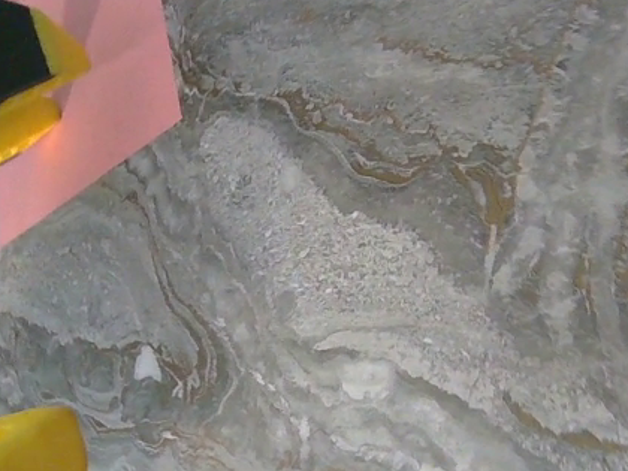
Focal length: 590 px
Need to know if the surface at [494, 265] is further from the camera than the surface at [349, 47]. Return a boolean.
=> false
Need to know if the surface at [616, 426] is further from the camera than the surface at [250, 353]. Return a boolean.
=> false
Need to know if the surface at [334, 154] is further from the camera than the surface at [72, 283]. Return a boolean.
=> false
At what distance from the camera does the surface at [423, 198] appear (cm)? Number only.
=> 21.7
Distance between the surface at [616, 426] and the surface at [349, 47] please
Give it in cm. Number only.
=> 17.5
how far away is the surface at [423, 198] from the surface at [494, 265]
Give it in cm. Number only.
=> 3.8
